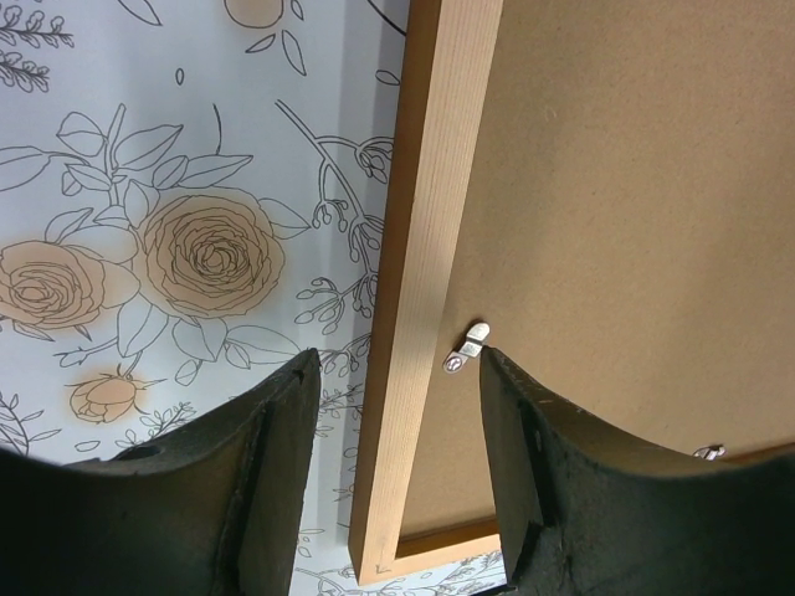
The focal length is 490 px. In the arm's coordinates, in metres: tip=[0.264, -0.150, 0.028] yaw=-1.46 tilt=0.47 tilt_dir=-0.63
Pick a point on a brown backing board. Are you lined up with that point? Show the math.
Brown backing board: at (625, 253)
Going straight down, the gripper lands at: (397, 361)
Error right in the image ≈ 0.092 m
Error up in the image ≈ 0.018 m
Image right, in the arm's axes = (cos(yaw), sin(yaw)) = (cos(-1.46), sin(-1.46)) = (0.111, -0.994)
Image up, in the arm's axes = (-sin(yaw), cos(yaw)) = (0.994, 0.111)
Move = error right · image right + error up · image up = 0.092 · (0.111, -0.994) + 0.018 · (0.994, 0.111) = (0.028, -0.089) m
Goal = tip + move = (0.264, -0.150) + (0.028, -0.089) = (0.292, -0.239) m
Distance to move = √(0.028² + (-0.089)²) = 0.093 m
Lined up (within 0.02 m)? 0.093 ≥ 0.02, so no
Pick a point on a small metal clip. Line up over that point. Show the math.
Small metal clip: at (456, 359)
Going straight down, the gripper lands at: (397, 361)
Error right in the image ≈ 0.027 m
Error up in the image ≈ -0.015 m
Image right, in the arm's axes = (cos(yaw), sin(yaw)) = (cos(-1.46), sin(-1.46)) = (0.111, -0.994)
Image up, in the arm's axes = (-sin(yaw), cos(yaw)) = (0.994, 0.111)
Move = error right · image right + error up · image up = 0.027 · (0.111, -0.994) + (-0.015) · (0.994, 0.111) = (-0.012, -0.029) m
Goal = tip + move = (0.264, -0.150) + (-0.012, -0.029) = (0.252, -0.179) m
Distance to move = √((-0.012)² + (-0.029)²) = 0.031 m
Lined up before the move (within 0.02 m)? 0.031 ≥ 0.02, so no
